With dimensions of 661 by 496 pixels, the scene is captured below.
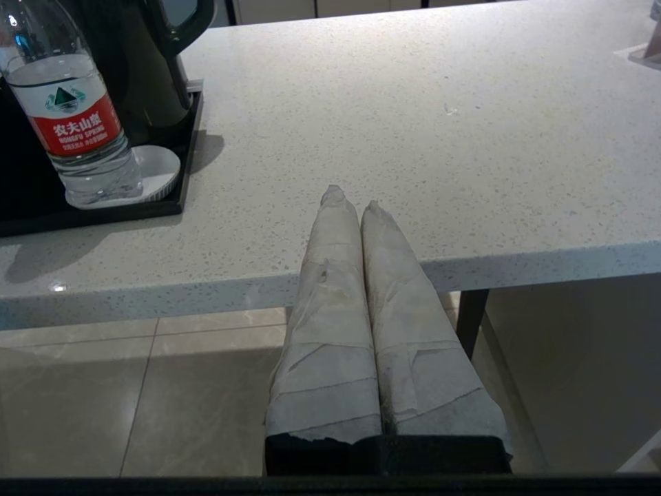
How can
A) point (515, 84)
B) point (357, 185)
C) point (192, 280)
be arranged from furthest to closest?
point (515, 84) > point (357, 185) > point (192, 280)

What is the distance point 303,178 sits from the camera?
418 millimetres

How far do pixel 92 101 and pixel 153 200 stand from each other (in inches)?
3.50

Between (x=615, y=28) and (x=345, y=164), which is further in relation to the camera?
(x=615, y=28)

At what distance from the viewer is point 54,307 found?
0.330 meters

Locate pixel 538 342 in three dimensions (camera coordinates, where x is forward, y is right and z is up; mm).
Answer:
(984, 455, -205)

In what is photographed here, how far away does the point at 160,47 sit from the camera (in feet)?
1.371

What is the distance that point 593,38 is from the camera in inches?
24.36

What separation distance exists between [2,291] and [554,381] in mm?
975

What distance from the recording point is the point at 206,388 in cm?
118.5

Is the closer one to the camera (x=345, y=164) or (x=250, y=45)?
(x=345, y=164)

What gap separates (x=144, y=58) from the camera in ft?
1.349

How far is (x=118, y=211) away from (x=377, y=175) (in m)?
0.230

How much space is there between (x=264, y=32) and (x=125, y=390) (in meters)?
0.982

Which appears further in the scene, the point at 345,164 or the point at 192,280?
the point at 345,164

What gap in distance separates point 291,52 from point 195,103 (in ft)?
0.624

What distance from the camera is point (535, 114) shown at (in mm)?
484

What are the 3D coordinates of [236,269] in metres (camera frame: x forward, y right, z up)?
(0.340, -0.072, -0.016)

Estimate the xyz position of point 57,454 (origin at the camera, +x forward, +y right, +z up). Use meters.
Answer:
(1.085, -0.677, -0.511)

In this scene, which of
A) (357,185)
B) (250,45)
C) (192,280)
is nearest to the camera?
(192,280)

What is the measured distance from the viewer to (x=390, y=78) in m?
0.556

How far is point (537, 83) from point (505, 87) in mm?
40

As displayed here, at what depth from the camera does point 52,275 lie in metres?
0.338
